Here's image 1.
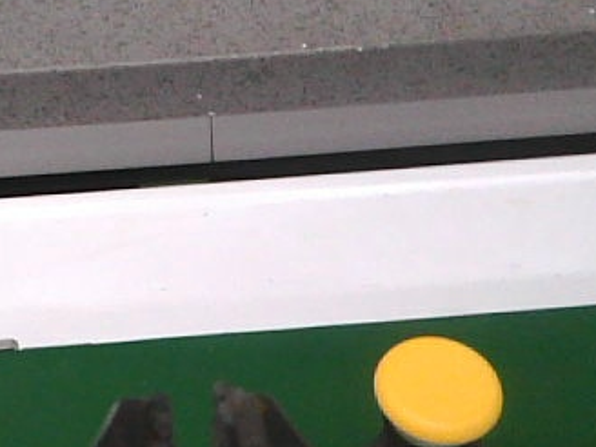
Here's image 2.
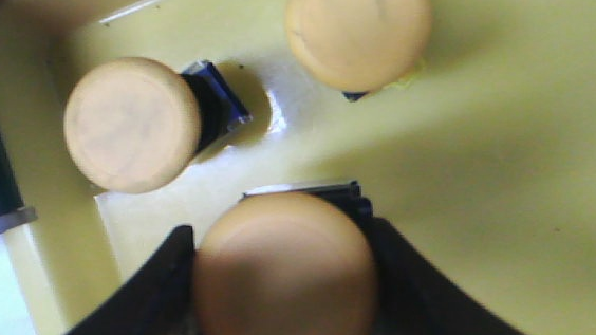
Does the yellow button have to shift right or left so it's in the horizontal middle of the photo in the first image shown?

left

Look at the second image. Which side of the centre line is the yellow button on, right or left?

left

